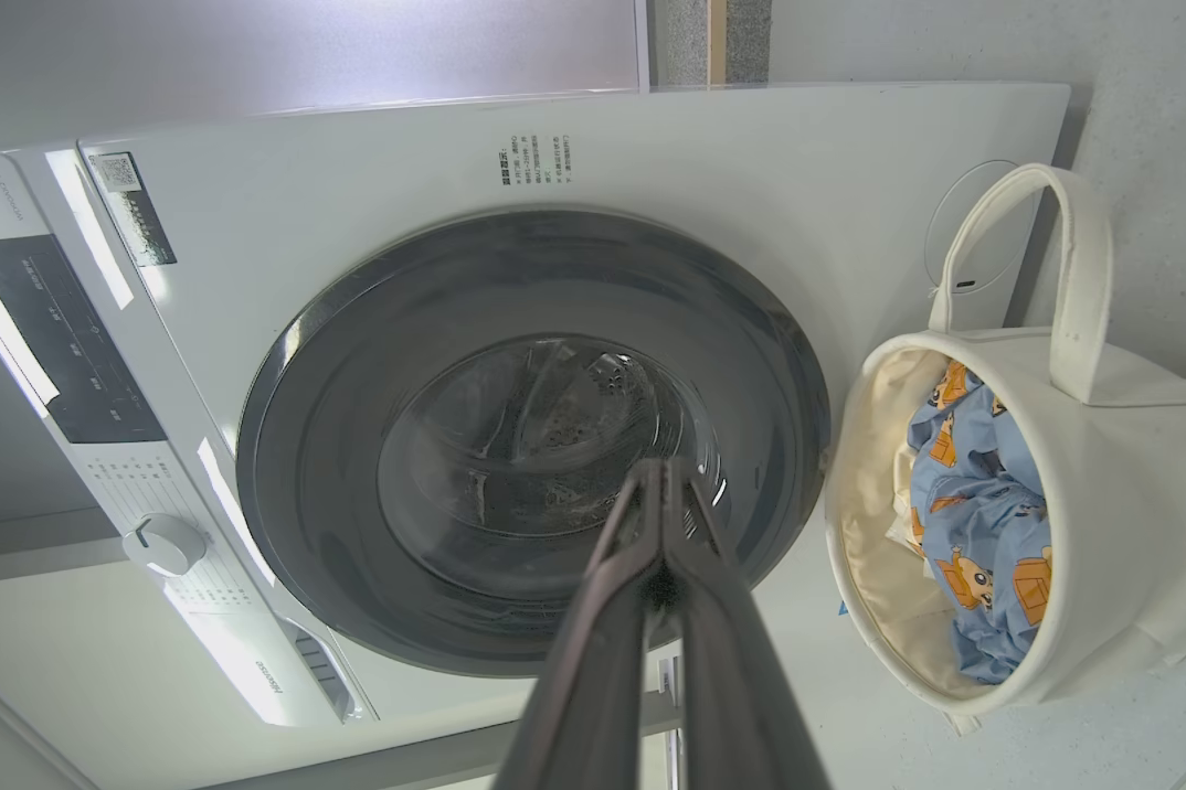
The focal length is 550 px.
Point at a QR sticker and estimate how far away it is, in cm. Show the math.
Location: (131, 210)
Edges: (106, 152), (160, 265)
Size in the image = √((160 - 106)² + (265 - 152)²) = 125 px
Actual size ≈ 7.3 cm
Depth = focal length × actual size / size in the image = 550 × 7.3 / 125 = 32.1 cm
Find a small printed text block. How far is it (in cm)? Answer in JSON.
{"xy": [537, 159], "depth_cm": 36.0}
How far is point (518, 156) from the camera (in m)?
0.357
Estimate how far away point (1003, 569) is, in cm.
38.1
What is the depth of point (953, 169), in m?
0.409
